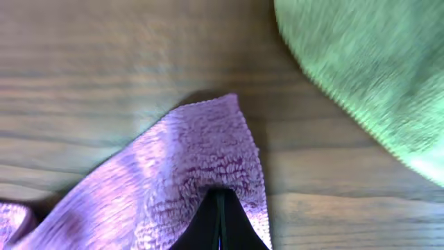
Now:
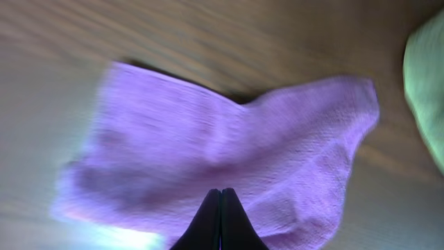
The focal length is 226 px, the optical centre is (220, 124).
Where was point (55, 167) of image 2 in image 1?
out of view
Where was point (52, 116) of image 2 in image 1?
out of view
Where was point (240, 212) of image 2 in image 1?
on the gripper
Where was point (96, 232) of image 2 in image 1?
out of view
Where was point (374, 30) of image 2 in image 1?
out of view
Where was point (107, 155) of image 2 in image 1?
out of view
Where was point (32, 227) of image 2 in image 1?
out of view
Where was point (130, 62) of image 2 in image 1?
out of view
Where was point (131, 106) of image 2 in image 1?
out of view
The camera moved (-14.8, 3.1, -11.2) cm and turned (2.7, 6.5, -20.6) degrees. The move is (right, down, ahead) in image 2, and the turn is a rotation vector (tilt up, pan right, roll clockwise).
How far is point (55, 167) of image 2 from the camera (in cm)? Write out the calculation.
Same point in image 1: out of view, so can't triangulate
Estimated depth ≈ 24.5 cm
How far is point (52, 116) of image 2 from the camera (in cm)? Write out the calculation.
Same point in image 1: out of view, so can't triangulate
Estimated depth ≈ 23.5 cm
